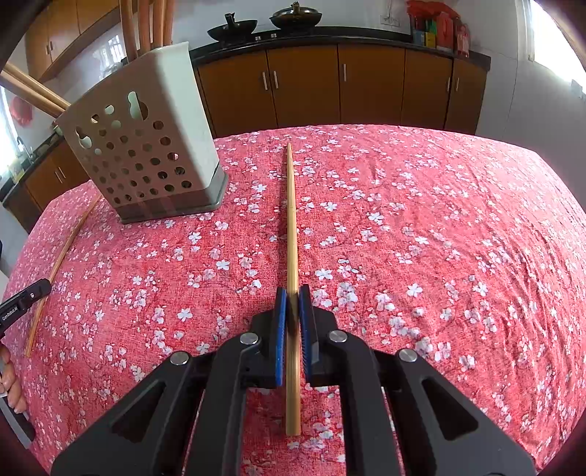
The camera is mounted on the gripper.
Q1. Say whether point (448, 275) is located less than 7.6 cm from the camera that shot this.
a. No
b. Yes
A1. a. No

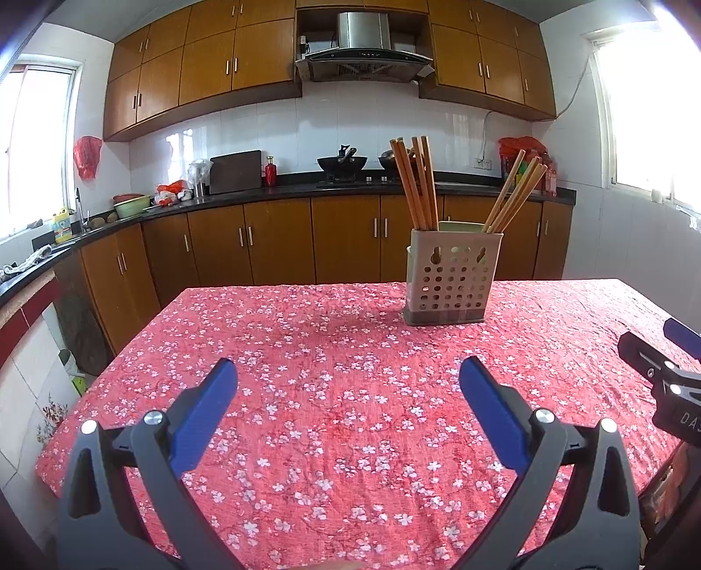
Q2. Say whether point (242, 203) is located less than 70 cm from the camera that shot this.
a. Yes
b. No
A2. b. No

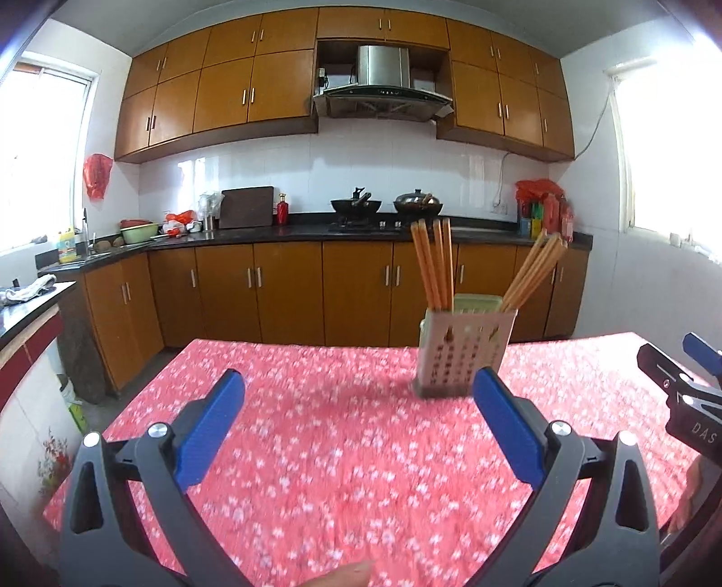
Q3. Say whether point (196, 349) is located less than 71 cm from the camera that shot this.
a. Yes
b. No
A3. a. Yes

